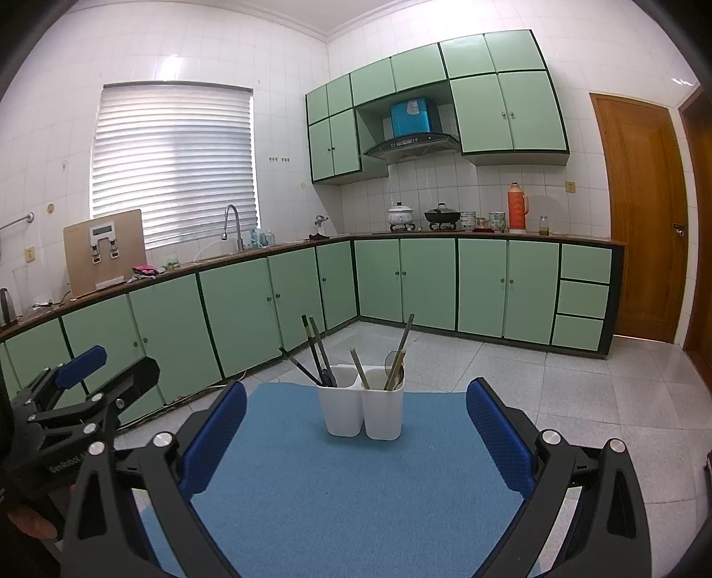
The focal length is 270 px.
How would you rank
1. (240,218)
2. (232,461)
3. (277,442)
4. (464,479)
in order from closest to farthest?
(464,479), (232,461), (277,442), (240,218)

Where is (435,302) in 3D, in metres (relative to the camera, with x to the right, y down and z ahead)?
(0.608, -0.006, 2.010)

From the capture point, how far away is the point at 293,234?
8.223 feet

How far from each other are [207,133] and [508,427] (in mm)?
2468

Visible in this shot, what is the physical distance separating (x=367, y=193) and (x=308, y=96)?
131.0 centimetres

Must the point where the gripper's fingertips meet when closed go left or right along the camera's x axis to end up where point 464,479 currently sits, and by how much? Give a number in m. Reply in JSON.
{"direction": "right", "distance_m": 0.168}

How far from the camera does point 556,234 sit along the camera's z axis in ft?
4.580

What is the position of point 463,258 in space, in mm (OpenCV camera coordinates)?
(743, -311, 1772)

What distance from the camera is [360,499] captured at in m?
0.329

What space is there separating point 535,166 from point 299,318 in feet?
7.343

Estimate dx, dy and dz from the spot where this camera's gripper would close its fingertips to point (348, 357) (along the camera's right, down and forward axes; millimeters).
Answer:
(-50, 339, 1752)

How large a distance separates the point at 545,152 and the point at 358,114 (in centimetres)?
164.7

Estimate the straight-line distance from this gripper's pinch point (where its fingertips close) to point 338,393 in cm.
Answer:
32.7

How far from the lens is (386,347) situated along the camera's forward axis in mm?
1965

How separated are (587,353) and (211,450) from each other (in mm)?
2054

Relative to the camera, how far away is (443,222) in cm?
201.6

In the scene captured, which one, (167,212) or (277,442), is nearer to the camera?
(277,442)

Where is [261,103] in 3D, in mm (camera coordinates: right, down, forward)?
(-892, -1895, 1956)

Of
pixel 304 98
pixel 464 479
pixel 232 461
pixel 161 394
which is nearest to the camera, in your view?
pixel 464 479

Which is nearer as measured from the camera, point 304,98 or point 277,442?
point 277,442

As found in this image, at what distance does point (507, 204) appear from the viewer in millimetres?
1906

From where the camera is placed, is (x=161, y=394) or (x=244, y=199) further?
(x=244, y=199)

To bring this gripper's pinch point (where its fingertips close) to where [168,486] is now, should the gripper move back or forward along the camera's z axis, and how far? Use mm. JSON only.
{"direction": "back", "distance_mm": 80}

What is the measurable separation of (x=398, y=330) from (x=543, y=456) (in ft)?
7.267

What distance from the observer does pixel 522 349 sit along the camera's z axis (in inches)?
64.36

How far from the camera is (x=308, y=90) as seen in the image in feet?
7.625

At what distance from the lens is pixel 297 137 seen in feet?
7.732
